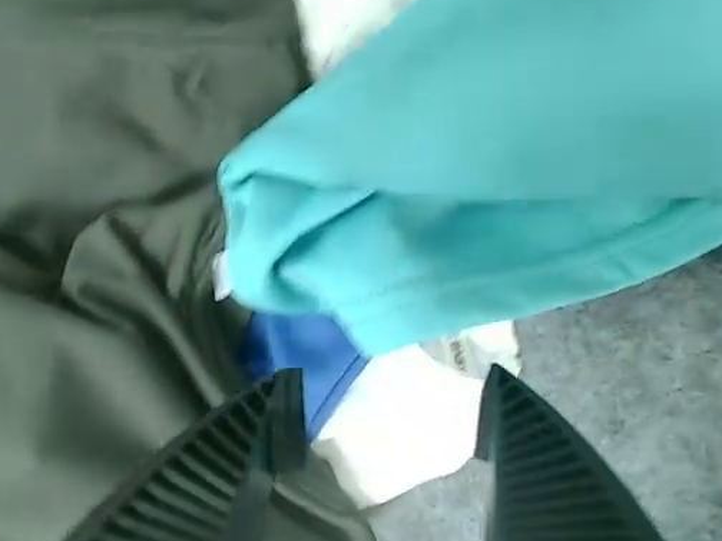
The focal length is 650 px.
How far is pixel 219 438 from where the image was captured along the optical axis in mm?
104

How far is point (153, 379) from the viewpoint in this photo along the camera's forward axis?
0.193m

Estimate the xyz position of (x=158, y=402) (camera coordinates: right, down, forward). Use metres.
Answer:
(-0.061, 0.040, 0.192)

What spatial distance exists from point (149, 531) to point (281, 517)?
131mm

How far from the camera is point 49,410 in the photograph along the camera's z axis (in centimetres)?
17.9

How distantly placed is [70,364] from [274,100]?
10.3 cm

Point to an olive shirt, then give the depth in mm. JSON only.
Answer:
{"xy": [59, 219], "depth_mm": 222}

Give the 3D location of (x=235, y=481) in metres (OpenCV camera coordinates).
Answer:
(-0.019, 0.032, 0.096)

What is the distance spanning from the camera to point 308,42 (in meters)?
0.208

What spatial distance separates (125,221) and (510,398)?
0.495ft

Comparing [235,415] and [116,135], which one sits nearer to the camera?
[235,415]

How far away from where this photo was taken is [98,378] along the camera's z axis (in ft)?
0.612

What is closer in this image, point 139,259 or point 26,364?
point 26,364

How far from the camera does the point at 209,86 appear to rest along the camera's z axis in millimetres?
210

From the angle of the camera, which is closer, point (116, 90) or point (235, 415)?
point (235, 415)

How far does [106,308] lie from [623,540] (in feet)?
0.536

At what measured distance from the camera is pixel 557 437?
0.343 ft

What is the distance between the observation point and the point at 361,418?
22.7cm
